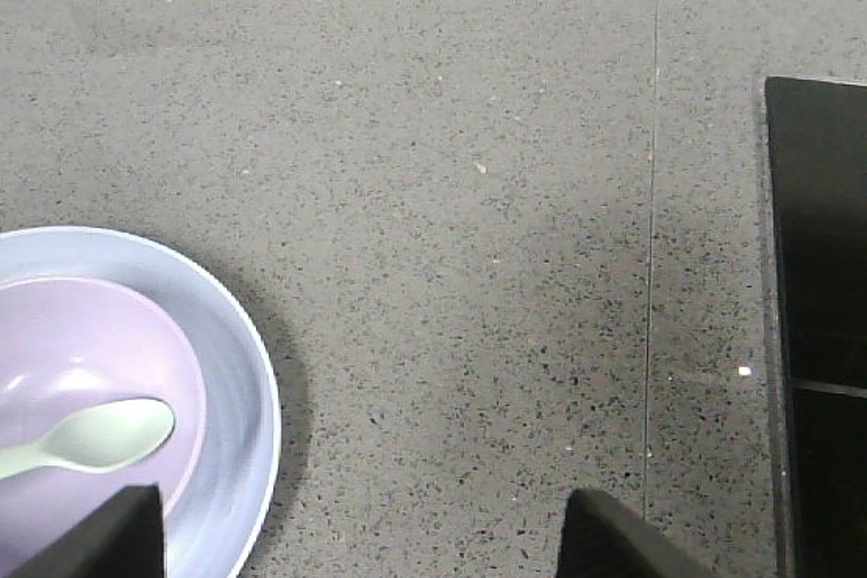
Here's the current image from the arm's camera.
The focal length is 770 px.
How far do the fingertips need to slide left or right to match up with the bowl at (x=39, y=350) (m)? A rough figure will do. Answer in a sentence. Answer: Lining my fingers up with the bowl at (x=39, y=350) takes a sideways move of 0.14 m left.
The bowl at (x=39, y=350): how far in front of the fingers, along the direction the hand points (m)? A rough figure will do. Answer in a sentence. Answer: In the gripper's forward direction, the gap from the tips to the bowl at (x=39, y=350) measures 0.22 m.
